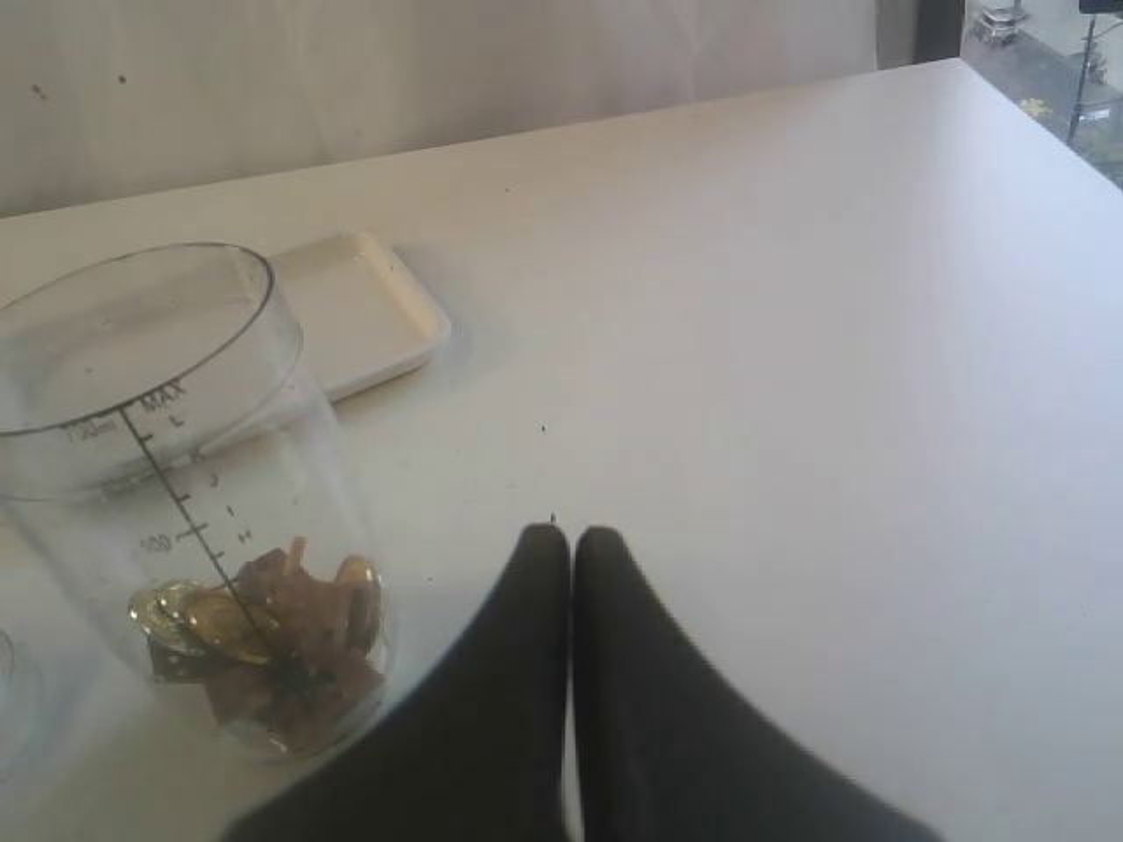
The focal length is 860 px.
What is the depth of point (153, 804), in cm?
28.9
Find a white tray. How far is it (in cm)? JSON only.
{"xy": [372, 323], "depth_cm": 51.1}
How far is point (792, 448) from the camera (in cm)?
37.3
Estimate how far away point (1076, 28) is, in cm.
235.4
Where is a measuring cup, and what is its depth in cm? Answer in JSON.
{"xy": [172, 478], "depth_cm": 20.5}
